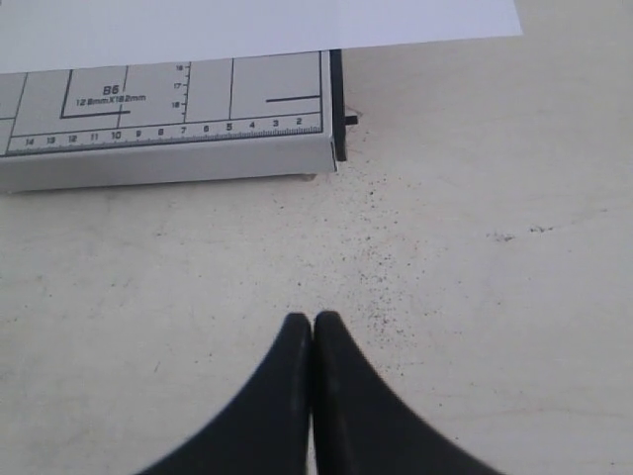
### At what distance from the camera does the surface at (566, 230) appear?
~21 cm.

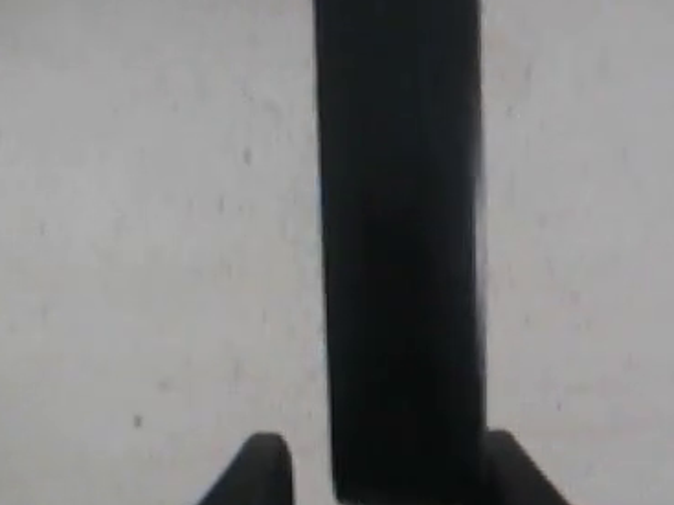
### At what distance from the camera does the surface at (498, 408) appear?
~16 cm.

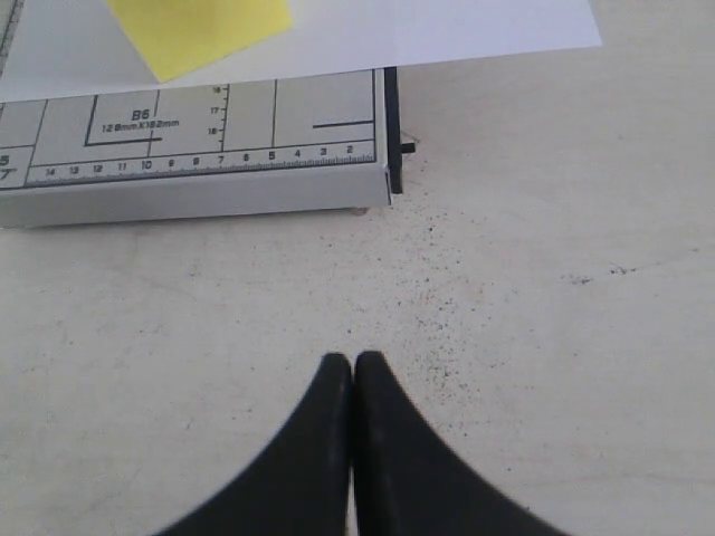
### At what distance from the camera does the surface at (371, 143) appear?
~21 cm.

